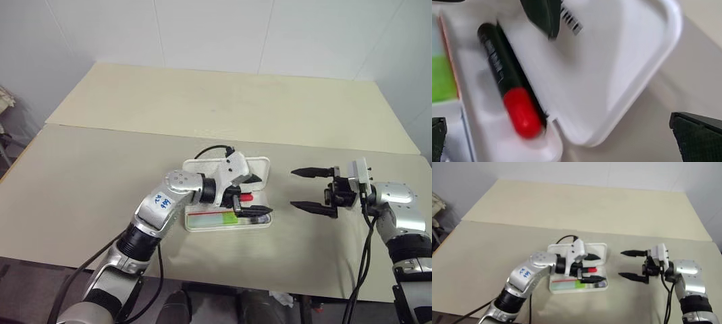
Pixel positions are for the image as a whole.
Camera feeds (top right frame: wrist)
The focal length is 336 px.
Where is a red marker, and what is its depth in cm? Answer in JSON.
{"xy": [508, 76], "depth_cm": 23.6}
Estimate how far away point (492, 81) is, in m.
0.26
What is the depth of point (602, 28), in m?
0.20
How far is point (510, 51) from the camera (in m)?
0.26
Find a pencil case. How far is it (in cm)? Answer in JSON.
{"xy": [494, 135], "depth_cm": 21.7}
